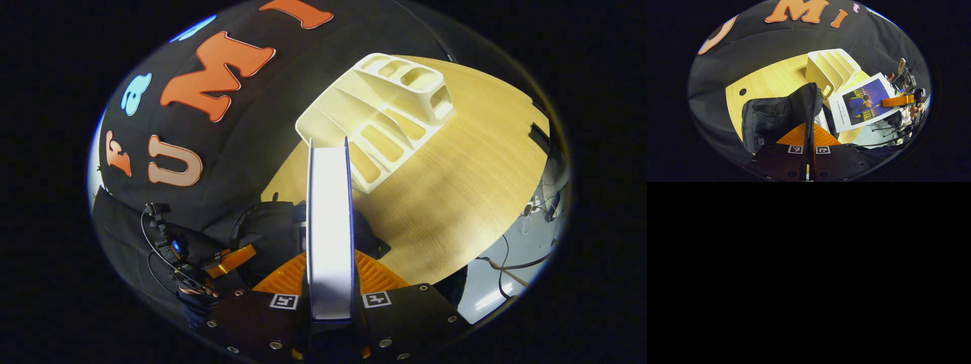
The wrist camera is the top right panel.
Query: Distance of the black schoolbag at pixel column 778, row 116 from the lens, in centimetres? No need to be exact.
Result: 32 cm
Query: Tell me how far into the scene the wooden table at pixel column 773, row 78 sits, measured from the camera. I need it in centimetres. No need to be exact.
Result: 50 cm
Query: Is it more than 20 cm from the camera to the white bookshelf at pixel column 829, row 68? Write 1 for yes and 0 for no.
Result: 1
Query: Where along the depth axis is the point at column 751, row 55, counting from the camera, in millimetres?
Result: 365 mm
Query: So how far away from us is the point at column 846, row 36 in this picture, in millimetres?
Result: 581 mm
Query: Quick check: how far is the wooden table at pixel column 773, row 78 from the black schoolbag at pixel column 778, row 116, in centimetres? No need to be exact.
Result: 31 cm
